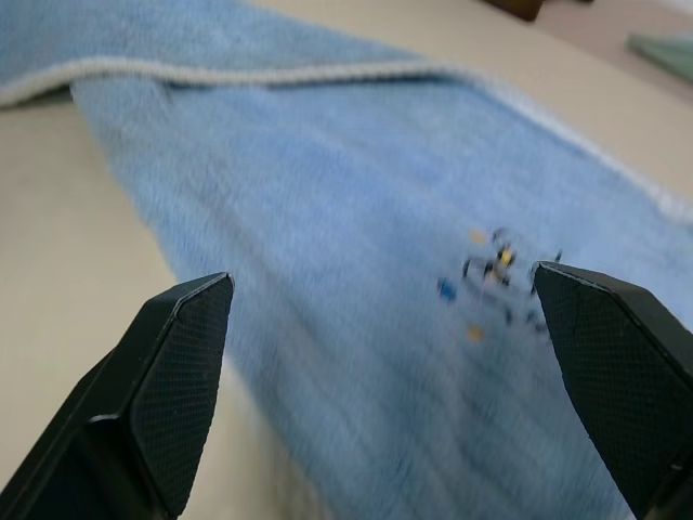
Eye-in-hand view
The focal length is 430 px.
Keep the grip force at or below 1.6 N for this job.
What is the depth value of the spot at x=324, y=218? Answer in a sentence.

The distance from the camera to the spot at x=324, y=218 is 17.4 cm.

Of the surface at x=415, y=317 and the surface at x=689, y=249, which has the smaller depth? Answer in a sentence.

From the camera's viewpoint, the closer of the surface at x=415, y=317 and the surface at x=689, y=249 is the surface at x=415, y=317.

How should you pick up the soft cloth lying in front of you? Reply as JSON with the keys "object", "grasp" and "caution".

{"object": "blue cloth", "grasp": "pinch a raised fold or an edge between both fingers", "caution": "lift slowly so the fabric does not slip or bunch up"}

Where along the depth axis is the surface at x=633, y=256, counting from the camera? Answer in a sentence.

The surface at x=633, y=256 appears at a camera distance of 18.7 cm.

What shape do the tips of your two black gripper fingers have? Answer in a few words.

Angular and tapered, like wedges

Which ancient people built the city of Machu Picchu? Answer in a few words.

The Inca

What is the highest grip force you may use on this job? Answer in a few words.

1.6 N

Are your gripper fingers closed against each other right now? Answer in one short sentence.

No, they are apart with a wide gap between them.

